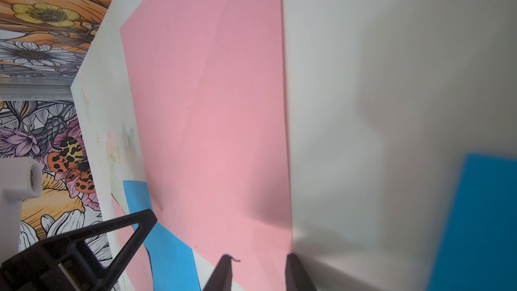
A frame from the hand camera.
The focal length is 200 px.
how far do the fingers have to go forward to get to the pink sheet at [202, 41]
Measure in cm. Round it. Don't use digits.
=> six centimetres
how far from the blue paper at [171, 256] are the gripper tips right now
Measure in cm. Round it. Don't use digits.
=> seventeen centimetres
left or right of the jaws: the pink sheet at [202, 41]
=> left
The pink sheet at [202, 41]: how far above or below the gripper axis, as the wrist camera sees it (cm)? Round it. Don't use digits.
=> up: nine centimetres
